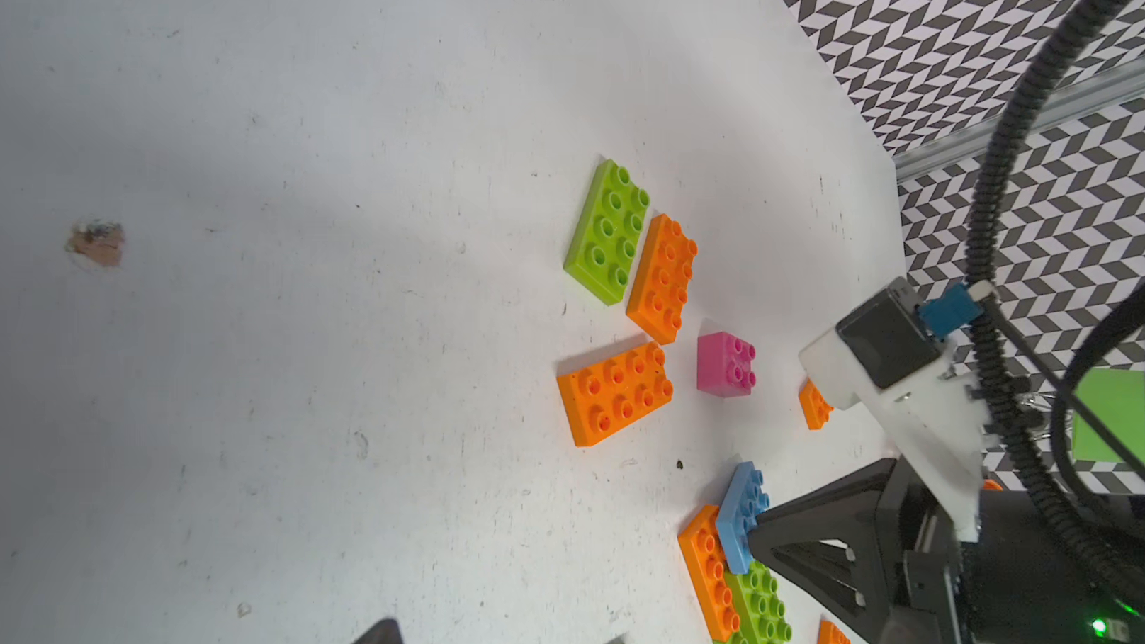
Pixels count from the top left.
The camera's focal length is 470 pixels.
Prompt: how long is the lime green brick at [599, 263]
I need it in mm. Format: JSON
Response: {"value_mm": 63}

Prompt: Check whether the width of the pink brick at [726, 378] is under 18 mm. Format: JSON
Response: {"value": false}

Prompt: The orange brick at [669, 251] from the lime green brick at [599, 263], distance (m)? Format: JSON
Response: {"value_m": 0.059}

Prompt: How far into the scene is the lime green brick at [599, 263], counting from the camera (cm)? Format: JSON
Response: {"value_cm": 22.6}

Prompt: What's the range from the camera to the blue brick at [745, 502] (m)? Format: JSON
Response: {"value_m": 0.288}

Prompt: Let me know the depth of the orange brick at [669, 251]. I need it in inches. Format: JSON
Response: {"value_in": 10.6}

